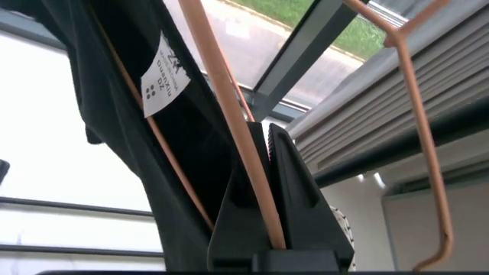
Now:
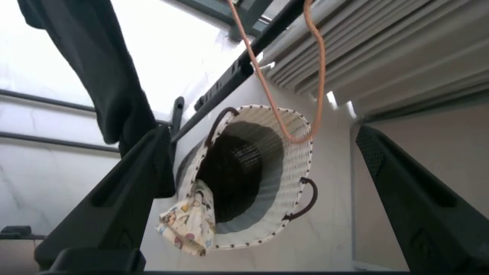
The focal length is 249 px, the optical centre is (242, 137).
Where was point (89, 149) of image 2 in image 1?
[112, 255]
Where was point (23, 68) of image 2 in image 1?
[54, 175]
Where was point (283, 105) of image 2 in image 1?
hidden
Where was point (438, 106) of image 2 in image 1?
[478, 175]
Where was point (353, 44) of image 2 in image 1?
[375, 125]
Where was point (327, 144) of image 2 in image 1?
[360, 222]
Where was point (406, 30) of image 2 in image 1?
[429, 109]
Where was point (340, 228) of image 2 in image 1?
out of view
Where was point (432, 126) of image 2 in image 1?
[478, 198]
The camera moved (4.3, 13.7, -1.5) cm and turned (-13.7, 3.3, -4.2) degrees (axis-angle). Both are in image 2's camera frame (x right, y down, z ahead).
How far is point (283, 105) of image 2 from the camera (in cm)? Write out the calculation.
Same point in image 1: hidden, so can't triangulate
Depth by eye ≈ 148.7 cm
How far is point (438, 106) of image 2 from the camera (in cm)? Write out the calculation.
Same point in image 1: (478, 175)
Lens distortion: too large to triangulate
Depth by eye ≈ 129.6 cm
